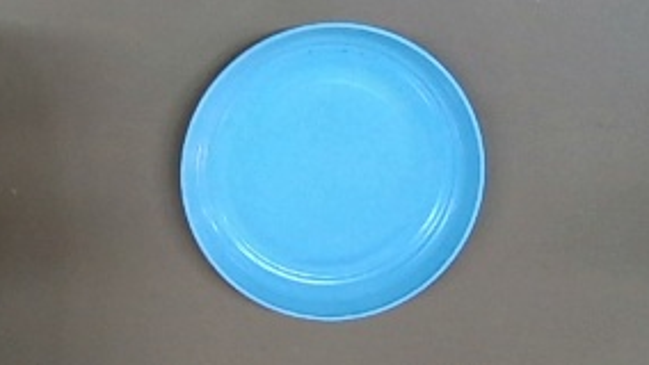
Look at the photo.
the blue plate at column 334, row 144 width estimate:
20cm
